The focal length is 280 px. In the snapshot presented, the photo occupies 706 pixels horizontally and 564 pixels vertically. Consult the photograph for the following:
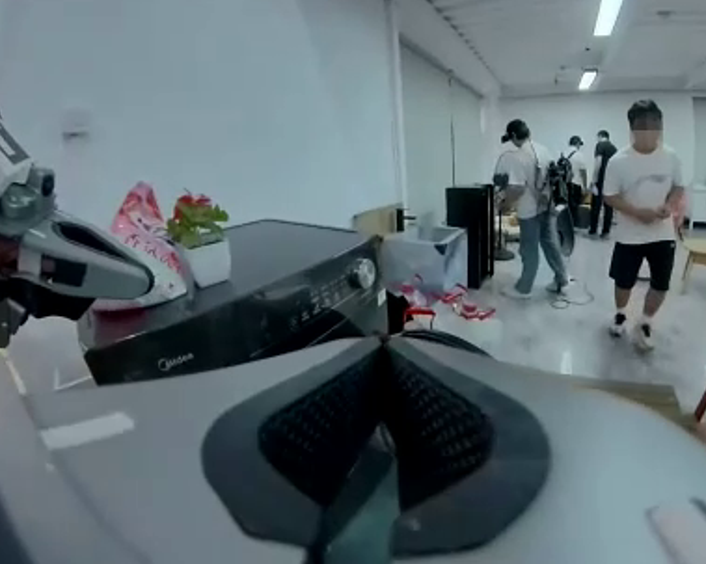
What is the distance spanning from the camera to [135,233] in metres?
0.37

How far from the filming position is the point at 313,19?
109.7cm

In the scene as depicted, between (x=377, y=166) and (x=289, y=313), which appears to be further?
(x=377, y=166)

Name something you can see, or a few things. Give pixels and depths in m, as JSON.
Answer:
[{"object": "machine", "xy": [243, 295], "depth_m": 0.416}]

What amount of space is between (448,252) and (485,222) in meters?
1.09

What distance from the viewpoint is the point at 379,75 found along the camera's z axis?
1.63 meters

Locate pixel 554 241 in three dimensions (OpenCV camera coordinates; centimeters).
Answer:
(174.9, -27.2, 208.7)

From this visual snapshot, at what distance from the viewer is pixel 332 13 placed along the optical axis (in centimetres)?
116.8

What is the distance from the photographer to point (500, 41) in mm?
2314

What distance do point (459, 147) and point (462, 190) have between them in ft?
4.84

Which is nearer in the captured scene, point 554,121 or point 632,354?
point 632,354

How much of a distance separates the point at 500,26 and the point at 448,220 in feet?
7.62

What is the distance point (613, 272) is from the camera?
1489 mm

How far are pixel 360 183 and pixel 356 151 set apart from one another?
0.21m

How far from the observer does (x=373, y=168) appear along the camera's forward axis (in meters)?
1.81

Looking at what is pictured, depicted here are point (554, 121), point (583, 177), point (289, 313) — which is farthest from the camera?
point (554, 121)

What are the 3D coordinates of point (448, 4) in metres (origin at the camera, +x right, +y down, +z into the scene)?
(0.851, -2.545, 1.690)

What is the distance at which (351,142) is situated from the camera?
158.1cm
